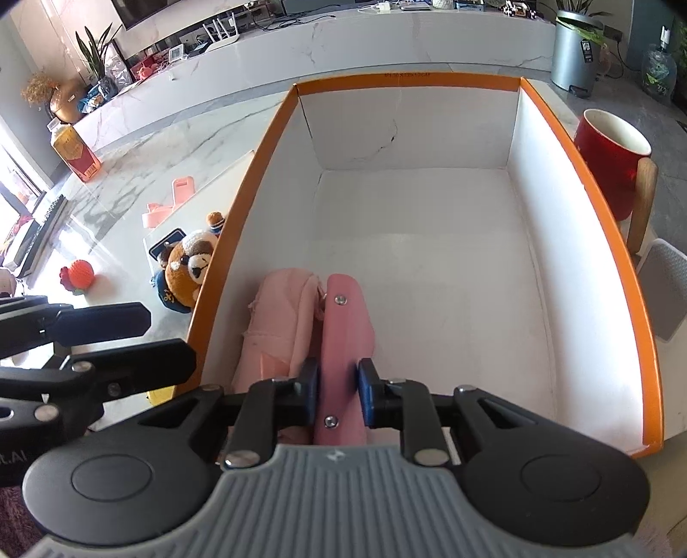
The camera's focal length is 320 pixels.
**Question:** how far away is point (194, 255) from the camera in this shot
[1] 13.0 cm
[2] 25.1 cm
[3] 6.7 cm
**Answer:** 2

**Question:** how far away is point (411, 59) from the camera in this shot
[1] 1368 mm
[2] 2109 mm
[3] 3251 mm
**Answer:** 1

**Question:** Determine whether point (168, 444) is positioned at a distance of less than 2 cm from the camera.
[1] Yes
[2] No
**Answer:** 2

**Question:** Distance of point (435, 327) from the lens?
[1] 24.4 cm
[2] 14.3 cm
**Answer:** 1

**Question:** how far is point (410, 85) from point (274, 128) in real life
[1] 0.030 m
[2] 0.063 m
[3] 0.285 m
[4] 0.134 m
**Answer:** 4

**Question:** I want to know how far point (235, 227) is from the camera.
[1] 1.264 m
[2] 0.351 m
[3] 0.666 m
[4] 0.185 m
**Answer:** 4

